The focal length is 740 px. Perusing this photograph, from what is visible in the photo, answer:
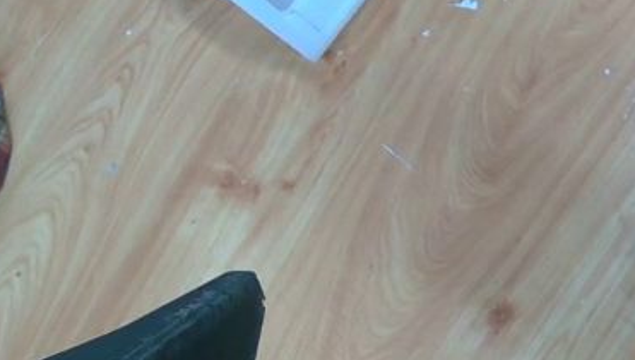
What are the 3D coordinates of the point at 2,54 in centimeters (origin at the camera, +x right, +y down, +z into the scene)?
(-19.0, -7.8, 51.0)

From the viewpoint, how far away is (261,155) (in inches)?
17.38

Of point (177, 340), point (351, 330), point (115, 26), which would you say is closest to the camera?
point (177, 340)

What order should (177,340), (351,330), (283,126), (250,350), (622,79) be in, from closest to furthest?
(177,340) < (250,350) < (622,79) < (351,330) < (283,126)

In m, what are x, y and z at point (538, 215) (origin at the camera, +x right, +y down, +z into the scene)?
(0.118, 0.018, 0.381)

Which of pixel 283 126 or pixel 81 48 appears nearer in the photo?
pixel 283 126

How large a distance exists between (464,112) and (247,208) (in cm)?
13.6

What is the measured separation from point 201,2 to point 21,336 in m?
0.227

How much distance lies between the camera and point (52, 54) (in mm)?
497

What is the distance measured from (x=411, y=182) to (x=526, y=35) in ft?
0.336

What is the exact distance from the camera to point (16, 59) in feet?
1.660

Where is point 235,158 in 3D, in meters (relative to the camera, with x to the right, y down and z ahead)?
(-0.045, -0.012, 0.447)

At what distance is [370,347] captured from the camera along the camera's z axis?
0.407m

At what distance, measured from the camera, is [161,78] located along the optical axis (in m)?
0.469

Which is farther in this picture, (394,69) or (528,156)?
(394,69)

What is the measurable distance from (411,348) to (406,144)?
0.112 m

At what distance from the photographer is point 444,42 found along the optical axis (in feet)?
1.345

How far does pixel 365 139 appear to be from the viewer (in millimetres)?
420

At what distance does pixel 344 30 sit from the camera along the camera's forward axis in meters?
0.431

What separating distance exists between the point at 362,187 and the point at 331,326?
0.259ft

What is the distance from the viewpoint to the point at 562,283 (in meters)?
0.373

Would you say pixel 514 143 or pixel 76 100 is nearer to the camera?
pixel 514 143
